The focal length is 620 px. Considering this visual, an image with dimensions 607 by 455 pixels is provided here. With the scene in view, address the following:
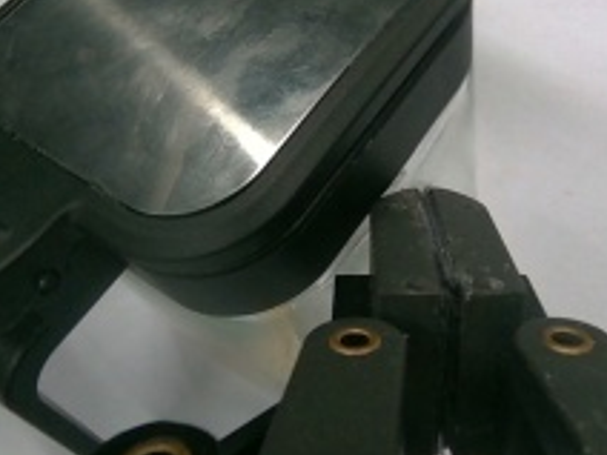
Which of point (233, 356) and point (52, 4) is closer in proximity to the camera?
point (52, 4)

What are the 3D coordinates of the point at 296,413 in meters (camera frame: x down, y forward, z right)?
(0.017, 0.059, 0.000)

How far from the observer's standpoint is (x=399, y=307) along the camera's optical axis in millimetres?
76

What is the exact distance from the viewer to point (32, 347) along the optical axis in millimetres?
103

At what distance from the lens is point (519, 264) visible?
15.7 cm

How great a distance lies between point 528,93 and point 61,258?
0.143 meters

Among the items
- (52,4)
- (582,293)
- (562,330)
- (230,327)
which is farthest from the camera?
(230,327)

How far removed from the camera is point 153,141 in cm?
9.7

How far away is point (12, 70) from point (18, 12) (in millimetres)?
13

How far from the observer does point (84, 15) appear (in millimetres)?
111

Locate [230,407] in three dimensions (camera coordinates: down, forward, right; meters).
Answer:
(0.045, 0.160, -0.018)

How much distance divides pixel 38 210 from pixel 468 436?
0.068 m

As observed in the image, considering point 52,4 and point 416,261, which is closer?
point 416,261

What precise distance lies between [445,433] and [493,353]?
1.3 cm

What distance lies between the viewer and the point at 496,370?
0.075 metres

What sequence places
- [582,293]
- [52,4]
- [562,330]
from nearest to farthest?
[562,330], [52,4], [582,293]

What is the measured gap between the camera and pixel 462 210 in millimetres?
94

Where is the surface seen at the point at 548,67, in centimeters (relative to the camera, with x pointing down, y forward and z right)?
(-5.0, 18.6, 7.7)

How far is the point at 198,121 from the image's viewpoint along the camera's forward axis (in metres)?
0.098

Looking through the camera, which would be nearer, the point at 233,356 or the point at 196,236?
the point at 196,236

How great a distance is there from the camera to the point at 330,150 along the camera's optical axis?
0.306 feet

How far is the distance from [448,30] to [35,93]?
0.222 ft

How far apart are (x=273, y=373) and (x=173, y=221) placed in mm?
81
